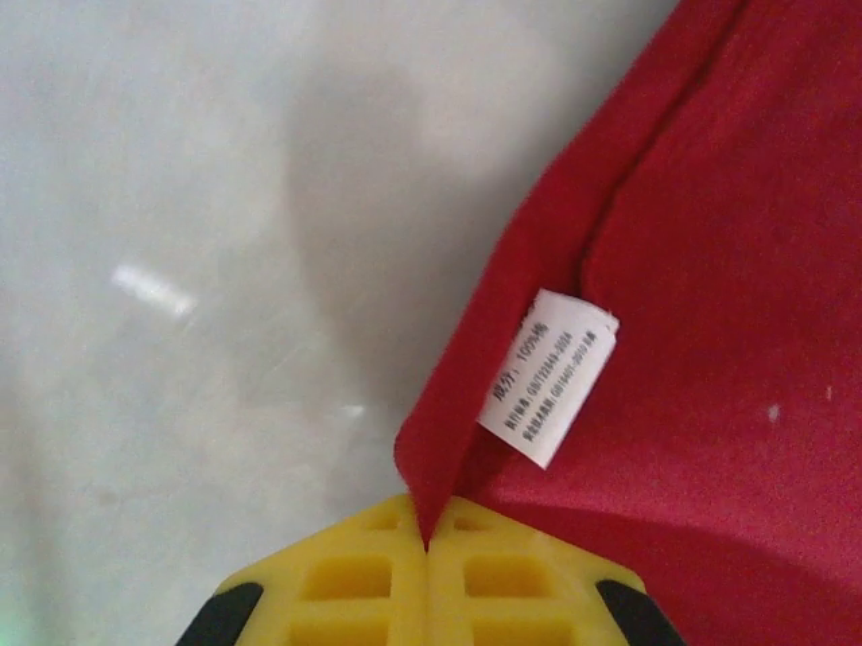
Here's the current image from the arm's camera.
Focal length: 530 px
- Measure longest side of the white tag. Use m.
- approx. 0.029 metres
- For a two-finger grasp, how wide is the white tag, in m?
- approx. 0.016 metres
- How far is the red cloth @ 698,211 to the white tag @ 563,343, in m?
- approx. 0.037 metres
